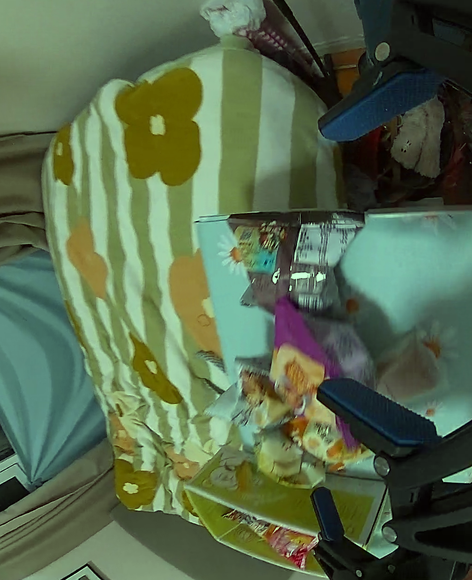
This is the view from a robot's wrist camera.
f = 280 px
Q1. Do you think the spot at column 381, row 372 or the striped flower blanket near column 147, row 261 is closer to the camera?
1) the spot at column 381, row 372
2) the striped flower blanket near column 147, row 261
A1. 1

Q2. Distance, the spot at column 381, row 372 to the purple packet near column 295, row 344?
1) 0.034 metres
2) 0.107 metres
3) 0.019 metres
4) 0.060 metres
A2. 2

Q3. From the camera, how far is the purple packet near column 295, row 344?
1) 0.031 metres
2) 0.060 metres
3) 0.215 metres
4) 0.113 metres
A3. 3

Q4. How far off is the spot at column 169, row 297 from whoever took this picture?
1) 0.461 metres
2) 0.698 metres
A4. 2

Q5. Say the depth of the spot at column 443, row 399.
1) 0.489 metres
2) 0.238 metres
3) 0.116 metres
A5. 2

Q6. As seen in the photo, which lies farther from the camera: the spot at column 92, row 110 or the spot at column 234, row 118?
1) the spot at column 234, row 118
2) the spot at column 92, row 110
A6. 2

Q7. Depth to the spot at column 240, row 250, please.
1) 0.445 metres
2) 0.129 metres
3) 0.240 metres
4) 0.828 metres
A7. 3

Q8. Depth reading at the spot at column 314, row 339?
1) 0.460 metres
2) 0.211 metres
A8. 2

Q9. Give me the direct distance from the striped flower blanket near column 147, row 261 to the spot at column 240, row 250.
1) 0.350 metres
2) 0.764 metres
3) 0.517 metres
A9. 3

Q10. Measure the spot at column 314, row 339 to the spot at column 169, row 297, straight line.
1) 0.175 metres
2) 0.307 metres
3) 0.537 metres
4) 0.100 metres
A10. 3

